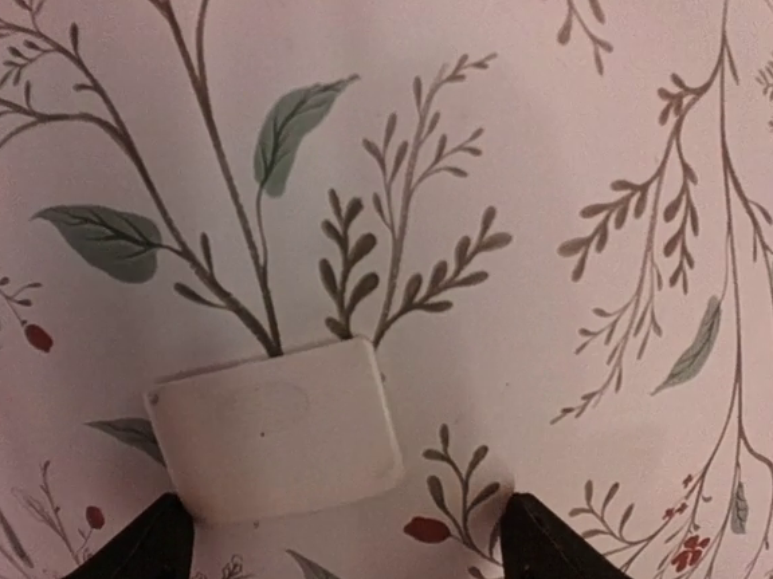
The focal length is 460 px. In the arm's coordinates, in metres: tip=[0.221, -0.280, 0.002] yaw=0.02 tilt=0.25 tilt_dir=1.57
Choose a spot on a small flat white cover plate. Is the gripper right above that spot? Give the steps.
Small flat white cover plate: at (277, 428)
Spot straight below the gripper: (347, 516)
Offset right in the picture: about -0.015 m
Offset up in the picture: about 0.023 m
Picture right, in the arm's axes = (cos(yaw), sin(yaw)) = (cos(0.02), sin(0.02)) = (1.000, 0.020)
Picture up, in the arm's axes = (-sin(yaw), cos(yaw)) = (-0.020, 1.000)
Move = offset right * picture right + offset up * picture up = -0.015 * (1.000, 0.020) + 0.023 * (-0.020, 1.000) = (-0.015, 0.023) m
New position = tip + move = (0.221, -0.280) + (-0.015, 0.023) = (0.206, -0.257) m
Distance to move = sqrt((-0.015)^2 + 0.023^2) = 0.027 m
Lined up (within 0.02 m)? 0.027 >= 0.02, so no
